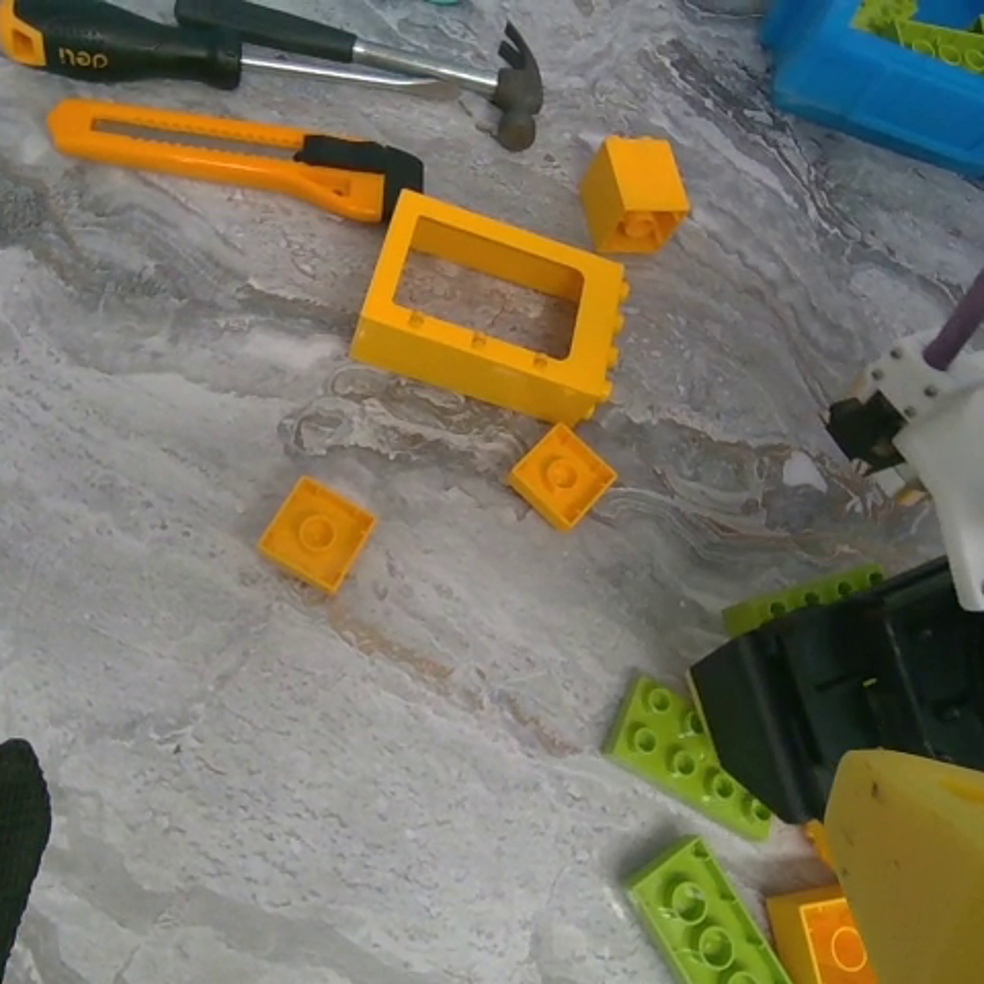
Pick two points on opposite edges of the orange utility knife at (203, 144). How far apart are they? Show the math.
Real span ≈ 14.5 cm
Edge pixels: (54, 110), (404, 190)
Apparent span = √((404 − 54)² + (190 − 110)²) = 359 px
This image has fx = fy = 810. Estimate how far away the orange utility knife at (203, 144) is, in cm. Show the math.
Distance = focal length × real span / apparent span = 810 × 14.5 / 359 = 32.7 cm
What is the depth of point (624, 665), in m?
0.30
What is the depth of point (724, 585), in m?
0.33
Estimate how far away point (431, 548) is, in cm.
30.5
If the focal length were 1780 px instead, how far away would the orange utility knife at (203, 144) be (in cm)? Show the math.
Distance = focal length × real span / apparent span = 1780 × 14.5 / 359 = 71.9 cm
